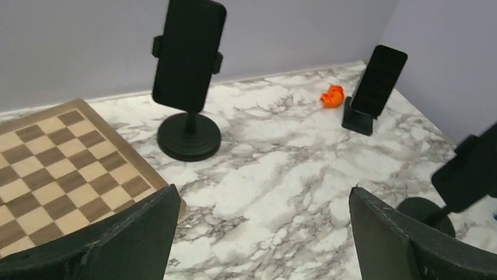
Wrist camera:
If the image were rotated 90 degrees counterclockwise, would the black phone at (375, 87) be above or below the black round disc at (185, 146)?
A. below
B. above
B

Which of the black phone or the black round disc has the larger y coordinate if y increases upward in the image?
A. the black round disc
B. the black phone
B

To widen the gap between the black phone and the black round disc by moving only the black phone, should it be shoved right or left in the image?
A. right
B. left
A

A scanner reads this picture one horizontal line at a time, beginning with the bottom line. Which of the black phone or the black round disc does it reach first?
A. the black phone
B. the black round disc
B

